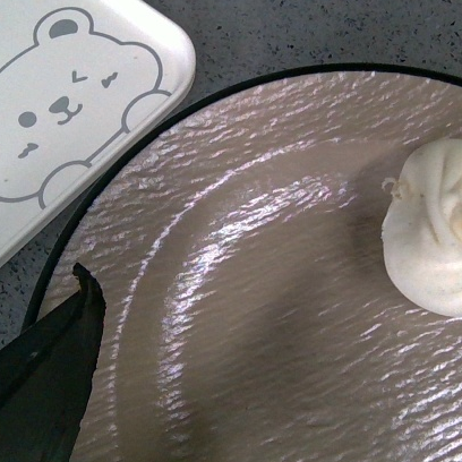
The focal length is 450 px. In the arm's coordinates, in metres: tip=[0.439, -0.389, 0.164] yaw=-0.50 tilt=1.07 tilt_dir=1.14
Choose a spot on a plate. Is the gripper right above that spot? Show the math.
Plate: at (264, 345)
Spot straight below the gripper: (288, 362)
Gap right in the picture ≈ -0.009 m
Gap up in the picture ≈ 0.006 m
Picture right, in the arm's axes = (cos(yaw), sin(yaw)) = (cos(-0.50), sin(-0.50)) = (0.878, -0.479)
Picture up, in the arm's axes = (-sin(yaw), cos(yaw)) = (0.479, 0.878)
Move = gap right × picture right + gap up × picture up = -0.009 × (0.878, -0.479) + 0.006 × (0.479, 0.878) = (-0.005, 0.010) m
Goal = tip + move = (0.439, -0.389) + (-0.005, 0.010) = (0.434, -0.379) m
Length of the move = √((-0.005)² + 0.010²) = 0.011 m
Lined up (within 0.02 m)? 0.011 < 0.02, so yes
